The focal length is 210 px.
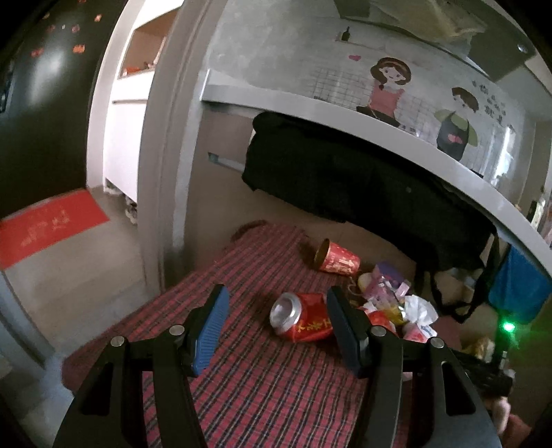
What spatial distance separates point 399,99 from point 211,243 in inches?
40.33

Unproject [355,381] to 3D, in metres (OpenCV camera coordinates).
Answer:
(0.106, 0.202, 0.222)

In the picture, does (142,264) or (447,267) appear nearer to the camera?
(447,267)

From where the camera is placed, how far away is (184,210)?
2.258 feet

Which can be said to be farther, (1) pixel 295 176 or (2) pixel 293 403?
(1) pixel 295 176

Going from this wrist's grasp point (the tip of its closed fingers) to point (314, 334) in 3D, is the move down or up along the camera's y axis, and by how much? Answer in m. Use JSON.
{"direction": "down", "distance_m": 0.099}

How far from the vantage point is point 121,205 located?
129.4 cm

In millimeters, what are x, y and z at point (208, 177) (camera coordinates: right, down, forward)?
(-209, -168, 610)

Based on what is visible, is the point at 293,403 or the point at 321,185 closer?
the point at 293,403

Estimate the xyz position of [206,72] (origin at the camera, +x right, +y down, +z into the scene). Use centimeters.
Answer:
(-20.5, -46.6, 46.0)

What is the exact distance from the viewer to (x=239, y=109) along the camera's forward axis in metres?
0.496

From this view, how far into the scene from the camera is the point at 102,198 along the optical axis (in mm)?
1271

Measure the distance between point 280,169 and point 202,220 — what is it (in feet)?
1.138

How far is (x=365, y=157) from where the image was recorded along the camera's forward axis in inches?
15.66

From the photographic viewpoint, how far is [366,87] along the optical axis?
2.513 feet

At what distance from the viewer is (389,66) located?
668 mm

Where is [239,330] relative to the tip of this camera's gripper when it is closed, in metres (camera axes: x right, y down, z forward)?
(-0.050, 0.096, 0.131)

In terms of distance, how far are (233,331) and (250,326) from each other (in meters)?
0.026

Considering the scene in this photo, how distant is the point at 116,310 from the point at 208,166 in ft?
2.391

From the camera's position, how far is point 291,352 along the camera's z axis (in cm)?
25.2

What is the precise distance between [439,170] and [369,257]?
0.851 ft

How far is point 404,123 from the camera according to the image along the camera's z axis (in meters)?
0.751

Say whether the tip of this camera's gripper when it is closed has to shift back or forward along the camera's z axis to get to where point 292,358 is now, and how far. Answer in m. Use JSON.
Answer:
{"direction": "forward", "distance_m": 0.112}

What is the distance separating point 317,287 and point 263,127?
37.0 centimetres

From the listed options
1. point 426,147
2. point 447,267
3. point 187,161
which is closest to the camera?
point 426,147

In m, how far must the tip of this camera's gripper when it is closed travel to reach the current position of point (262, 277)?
0.245

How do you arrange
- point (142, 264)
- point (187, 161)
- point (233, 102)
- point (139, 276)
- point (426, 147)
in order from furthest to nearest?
point (139, 276) > point (142, 264) > point (187, 161) > point (233, 102) > point (426, 147)
